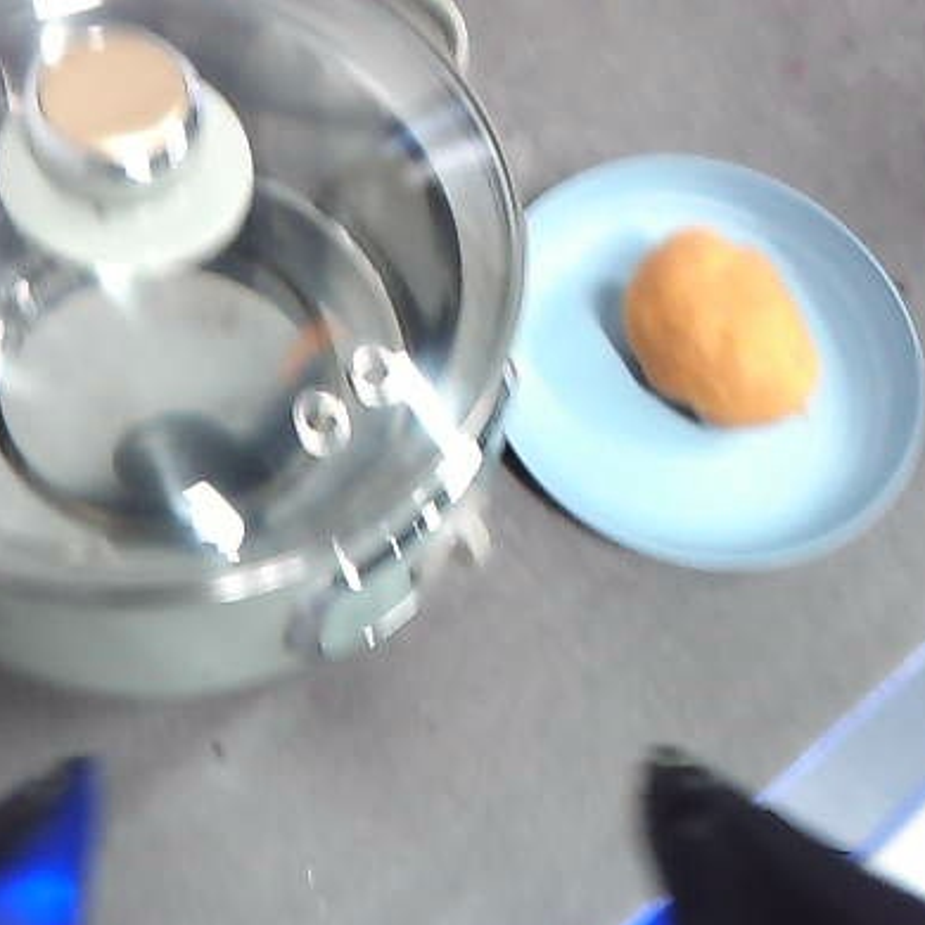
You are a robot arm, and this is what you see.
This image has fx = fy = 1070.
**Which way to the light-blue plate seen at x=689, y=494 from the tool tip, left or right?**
Right

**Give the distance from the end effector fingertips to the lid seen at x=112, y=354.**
Around 34.8 cm

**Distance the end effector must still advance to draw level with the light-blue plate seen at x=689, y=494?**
Around 33.3 cm

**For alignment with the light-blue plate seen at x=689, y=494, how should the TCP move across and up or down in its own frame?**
13.8 cm to the right, 6.2 cm down

